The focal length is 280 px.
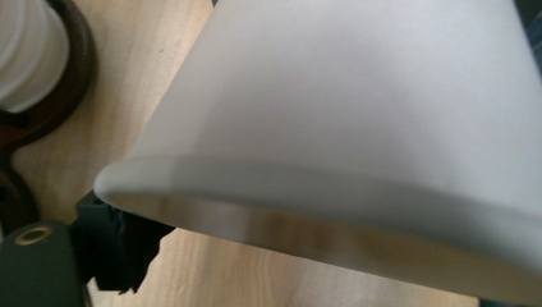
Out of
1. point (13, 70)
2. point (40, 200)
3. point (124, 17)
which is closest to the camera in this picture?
point (13, 70)

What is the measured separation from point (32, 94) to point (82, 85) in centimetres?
2.3

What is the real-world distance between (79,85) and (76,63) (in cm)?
1.2

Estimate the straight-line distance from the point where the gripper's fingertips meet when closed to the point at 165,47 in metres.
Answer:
0.12

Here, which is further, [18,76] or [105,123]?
[105,123]

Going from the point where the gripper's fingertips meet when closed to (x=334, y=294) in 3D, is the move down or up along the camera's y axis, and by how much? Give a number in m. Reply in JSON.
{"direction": "down", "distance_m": 0.075}

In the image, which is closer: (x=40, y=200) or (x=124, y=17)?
(x=40, y=200)

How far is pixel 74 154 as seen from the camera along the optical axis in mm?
153

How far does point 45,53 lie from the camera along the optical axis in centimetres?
13.2

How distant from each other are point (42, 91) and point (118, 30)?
0.06 meters

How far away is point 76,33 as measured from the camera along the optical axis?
0.497 ft

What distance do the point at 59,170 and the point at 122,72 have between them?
0.07 meters

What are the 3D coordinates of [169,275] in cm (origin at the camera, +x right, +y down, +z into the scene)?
(-5.6, 6.7, 15.1)

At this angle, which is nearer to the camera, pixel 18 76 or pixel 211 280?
pixel 18 76

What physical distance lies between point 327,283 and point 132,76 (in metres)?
0.17

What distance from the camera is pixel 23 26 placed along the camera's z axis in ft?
0.39

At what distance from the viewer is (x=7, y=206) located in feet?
0.44

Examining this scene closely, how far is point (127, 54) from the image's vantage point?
16.5 cm

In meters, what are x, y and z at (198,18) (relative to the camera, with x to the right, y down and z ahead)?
(-0.046, -0.086, 0.175)

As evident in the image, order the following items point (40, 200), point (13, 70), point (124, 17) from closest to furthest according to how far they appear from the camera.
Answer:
point (13, 70)
point (40, 200)
point (124, 17)

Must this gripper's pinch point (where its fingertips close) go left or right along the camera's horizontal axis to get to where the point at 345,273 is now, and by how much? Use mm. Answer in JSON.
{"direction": "right", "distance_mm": 35}

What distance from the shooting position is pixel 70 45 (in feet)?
0.49

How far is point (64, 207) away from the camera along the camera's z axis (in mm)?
148

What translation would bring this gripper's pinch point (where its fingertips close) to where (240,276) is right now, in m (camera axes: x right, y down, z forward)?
(-0.027, 0.062, 0.043)

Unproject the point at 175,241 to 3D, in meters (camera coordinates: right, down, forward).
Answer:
(-0.053, 0.049, 0.154)

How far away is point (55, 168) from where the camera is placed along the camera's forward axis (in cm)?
15.0
